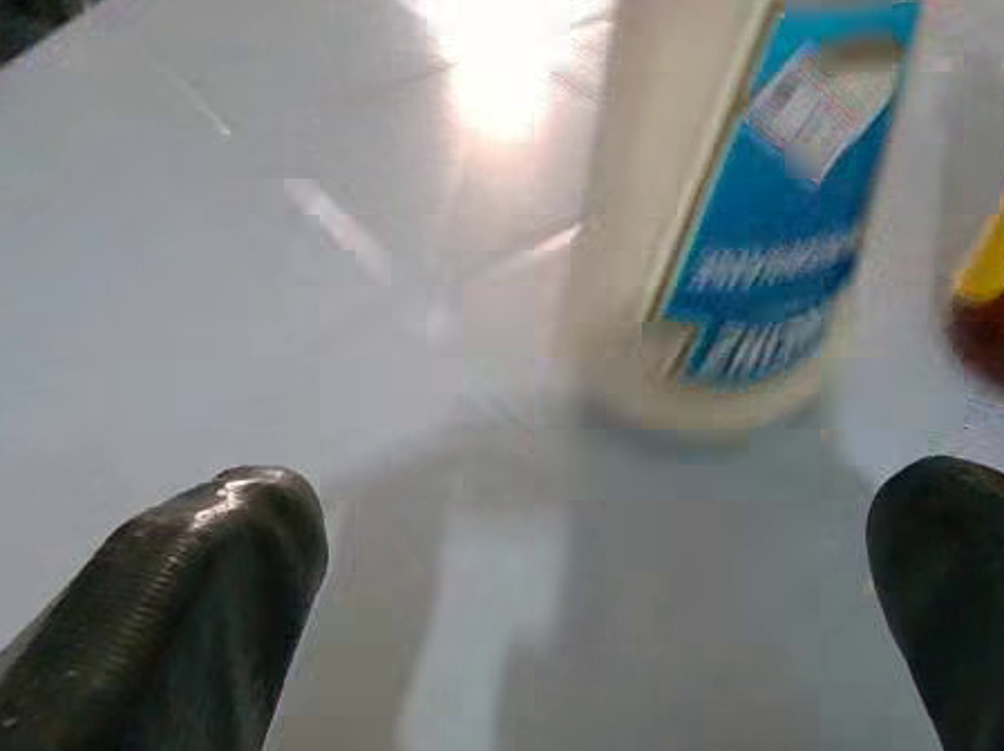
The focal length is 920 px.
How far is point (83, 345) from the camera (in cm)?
20.3
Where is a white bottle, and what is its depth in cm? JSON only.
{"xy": [761, 50], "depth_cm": 11.8}
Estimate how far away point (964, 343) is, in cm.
20.1
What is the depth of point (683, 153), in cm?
12.8
